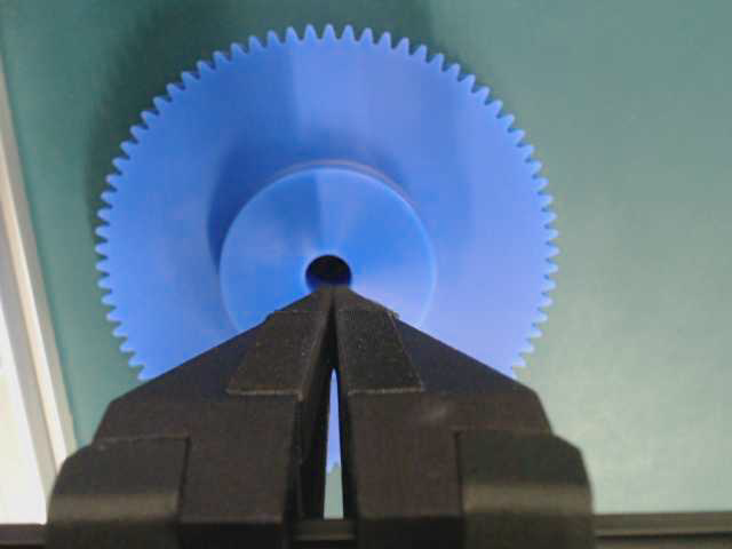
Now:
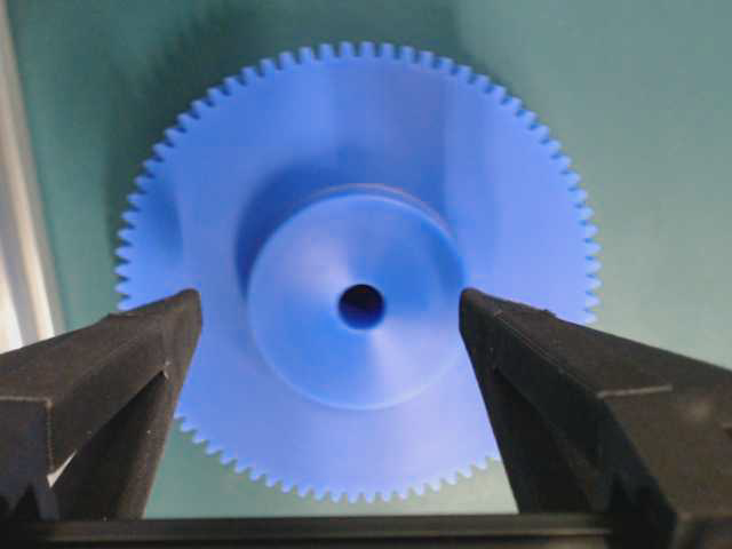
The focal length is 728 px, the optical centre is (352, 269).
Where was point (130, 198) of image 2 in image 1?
[108, 178]
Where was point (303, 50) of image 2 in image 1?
[269, 34]
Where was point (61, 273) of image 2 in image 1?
[44, 254]
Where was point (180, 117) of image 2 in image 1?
[154, 99]
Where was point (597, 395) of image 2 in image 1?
on the gripper
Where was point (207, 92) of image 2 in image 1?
[181, 75]
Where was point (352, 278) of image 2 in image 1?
[319, 250]
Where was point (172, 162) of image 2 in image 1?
[146, 145]
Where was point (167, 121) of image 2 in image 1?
[143, 103]
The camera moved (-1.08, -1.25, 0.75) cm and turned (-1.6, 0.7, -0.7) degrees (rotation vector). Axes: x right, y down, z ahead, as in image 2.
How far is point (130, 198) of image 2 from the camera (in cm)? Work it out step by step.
In image 1: (108, 178)
Lens distortion: small
With the camera's turn undone = (108, 178) rotated by (1.6, -0.7, 0.7) degrees = (98, 154)
Shift in y = 154 - 198 = -44 px
Pixels from centre = 154 - 269 = -115 px
Depth = (focal length * move down - pixels from centre * move ahead) / shift = (728 * (-1.25) - (-115) * 0.75) / (-44) = (-910 - (-86.25)) / (-44) = -823.75 / (-44) = 18.7 cm
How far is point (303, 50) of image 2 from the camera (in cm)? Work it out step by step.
In image 1: (269, 34)
Lens distortion: small
With the camera's turn undone = (269, 34) rotated by (1.6, -0.7, 0.7) degrees = (262, 10)
Shift in x = 262 - 303 = -41 px
Pixels from centre = 262 - 352 = -90 px
Depth = (focal length * move right - pixels from centre * move ahead) / shift = (728 * (-1.08) - (-90) * 0.75) / (-41) = (-786.24 - (-67.5)) / (-41) = -718.74 / (-41) = 17.5 cm
